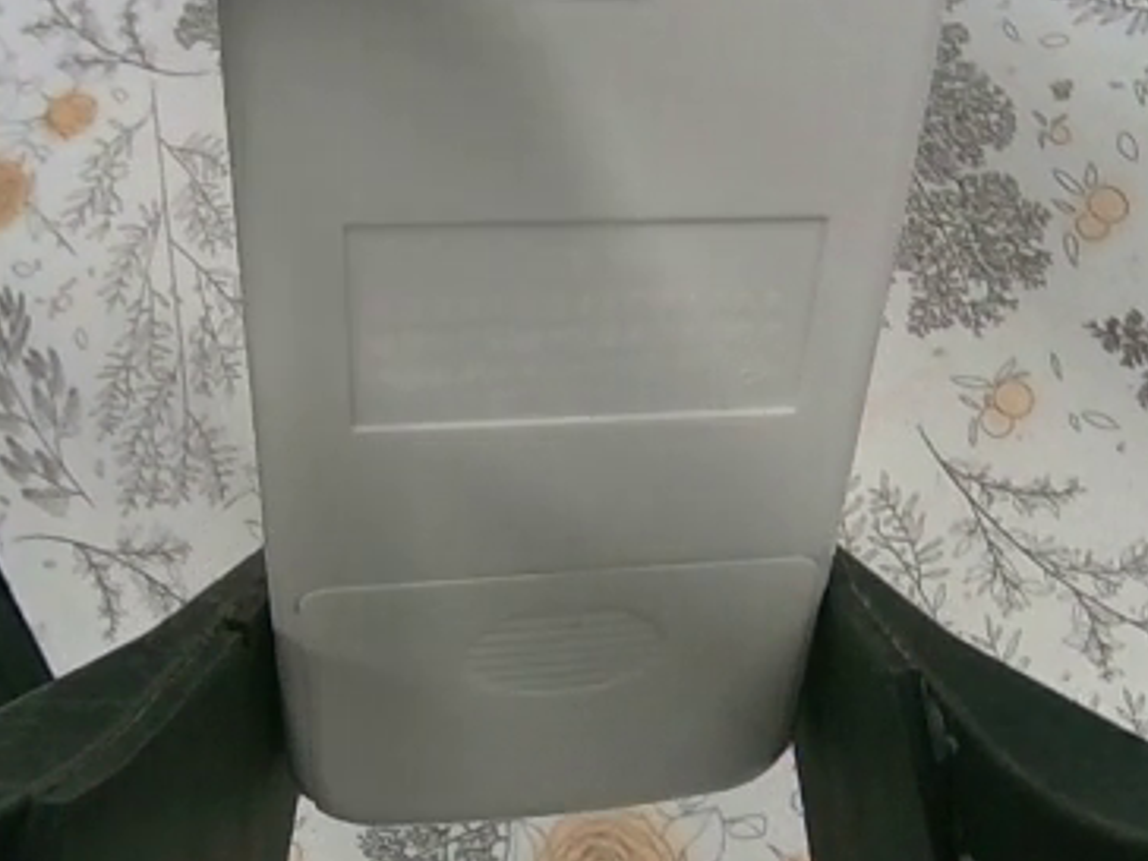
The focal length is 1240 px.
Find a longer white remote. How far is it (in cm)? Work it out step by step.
Pixel: (569, 241)
Endpoints: (231, 139), (891, 268)
Size in the image = √((891 - 231)² + (268 - 139)²) = 672 px
Actual size ≈ 5.3 cm
Depth = focal length × actual size / size in the image = 1240 × 5.3 / 672 = 9.8 cm
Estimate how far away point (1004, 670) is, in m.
0.10
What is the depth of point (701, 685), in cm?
12.1
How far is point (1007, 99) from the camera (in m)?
0.35
